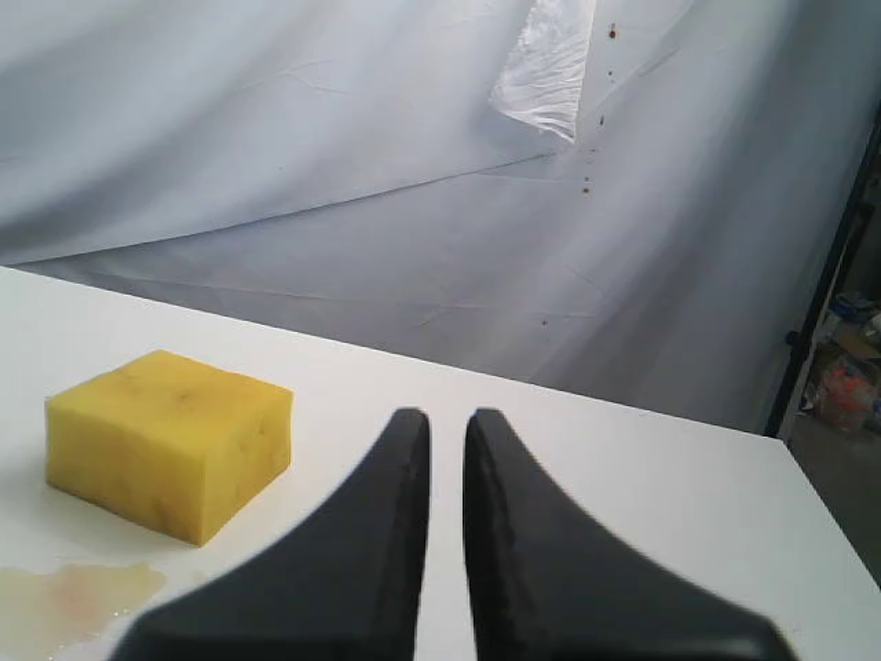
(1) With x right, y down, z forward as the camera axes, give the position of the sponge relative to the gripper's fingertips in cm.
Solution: [-16.0, 4.7, 28.2]
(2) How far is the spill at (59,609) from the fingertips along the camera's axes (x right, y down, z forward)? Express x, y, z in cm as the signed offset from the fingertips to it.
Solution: [-19.9, 12.5, 23.6]
